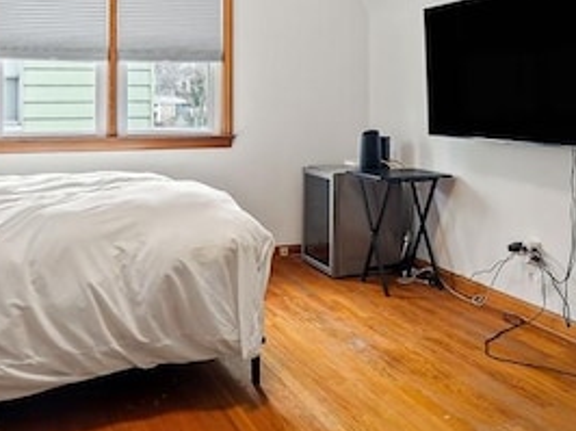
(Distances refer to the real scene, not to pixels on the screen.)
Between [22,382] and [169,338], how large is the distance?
538mm

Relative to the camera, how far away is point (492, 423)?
2.74 m

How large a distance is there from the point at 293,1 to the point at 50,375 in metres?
3.30

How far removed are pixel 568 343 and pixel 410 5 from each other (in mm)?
2314

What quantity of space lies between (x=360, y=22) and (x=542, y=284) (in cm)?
229

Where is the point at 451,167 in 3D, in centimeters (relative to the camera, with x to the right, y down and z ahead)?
(103, -33, 448)

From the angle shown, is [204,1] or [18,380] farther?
[204,1]

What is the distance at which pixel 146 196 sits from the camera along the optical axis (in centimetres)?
278

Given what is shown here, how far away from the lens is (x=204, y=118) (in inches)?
188

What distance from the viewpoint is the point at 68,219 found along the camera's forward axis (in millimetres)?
2478

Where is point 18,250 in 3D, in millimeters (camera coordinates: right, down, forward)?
(-947, 116, 2327)

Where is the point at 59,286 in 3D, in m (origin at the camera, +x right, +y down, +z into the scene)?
(-0.81, 0.24, 2.38)

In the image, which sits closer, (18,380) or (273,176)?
(18,380)

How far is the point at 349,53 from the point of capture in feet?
16.5

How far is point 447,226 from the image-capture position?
4.58 m

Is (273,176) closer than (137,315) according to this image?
No

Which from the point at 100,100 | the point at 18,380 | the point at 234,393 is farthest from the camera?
the point at 100,100

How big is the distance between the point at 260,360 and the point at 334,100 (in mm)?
2493

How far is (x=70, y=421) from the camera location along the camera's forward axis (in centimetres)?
256

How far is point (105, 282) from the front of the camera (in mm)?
2452

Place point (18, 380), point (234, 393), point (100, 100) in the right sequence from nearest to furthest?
point (18, 380), point (234, 393), point (100, 100)

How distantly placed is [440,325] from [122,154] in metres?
2.23

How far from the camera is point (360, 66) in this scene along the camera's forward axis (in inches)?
201
